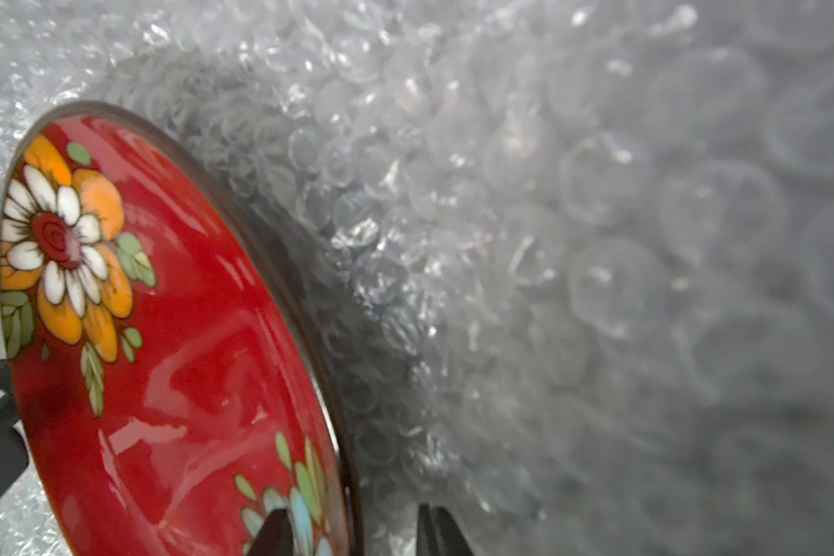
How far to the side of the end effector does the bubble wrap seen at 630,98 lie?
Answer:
Right 3.4 centimeters
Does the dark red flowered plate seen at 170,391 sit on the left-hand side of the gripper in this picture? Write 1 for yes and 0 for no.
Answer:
1
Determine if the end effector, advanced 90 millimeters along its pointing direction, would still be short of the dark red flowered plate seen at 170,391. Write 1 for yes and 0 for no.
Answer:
0
